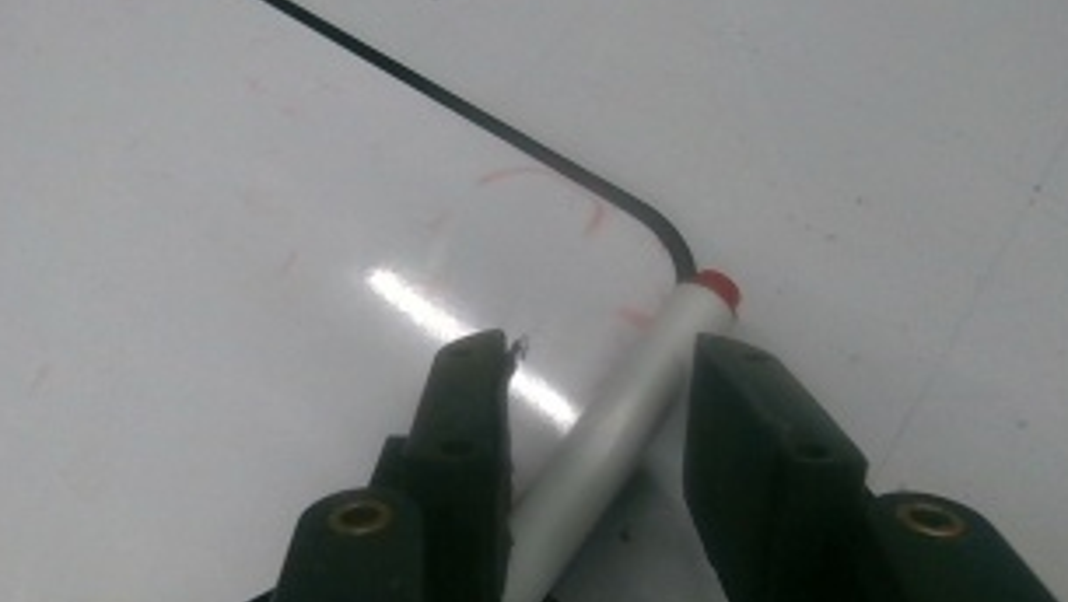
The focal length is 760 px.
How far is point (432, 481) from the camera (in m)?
0.07
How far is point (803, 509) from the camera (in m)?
0.07
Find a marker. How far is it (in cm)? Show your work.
Position in the image: (558, 512)
Endpoints: (537, 477), (597, 518)
Span in pixels = √((597 - 537)² + (518 - 477)²) = 73 px
Actual span ≈ 1.1 cm
Distance from the camera = focal length × actual span / span in pixels = 760 × 1.1 / 73 = 11.5 cm
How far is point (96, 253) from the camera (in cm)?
13.1
